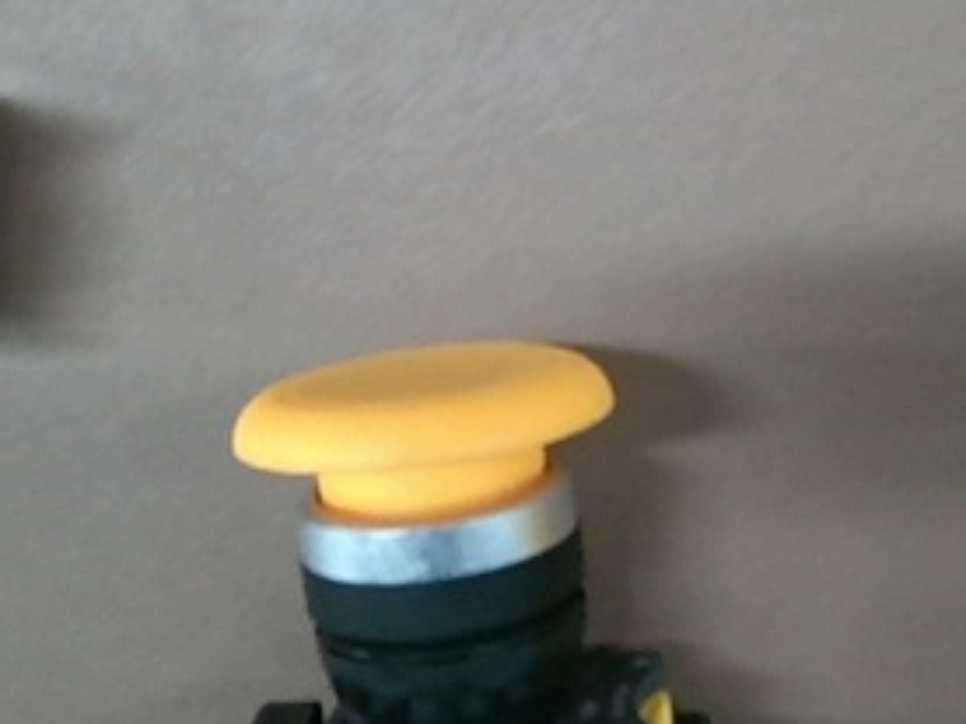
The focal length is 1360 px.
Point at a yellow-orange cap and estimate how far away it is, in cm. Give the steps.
Location: (414, 435)
Edges: (241, 458), (609, 412)
Apparent size = √((609 − 241)² + (458 − 412)²) = 371 px
Real size ≈ 3.7 cm
Distance from the camera = focal length × real size ÷ apparent size = 1360 × 3.7 ÷ 371 = 13.6 cm
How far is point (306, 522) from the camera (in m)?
0.14
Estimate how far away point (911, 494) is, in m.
0.15
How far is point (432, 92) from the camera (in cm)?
15.9
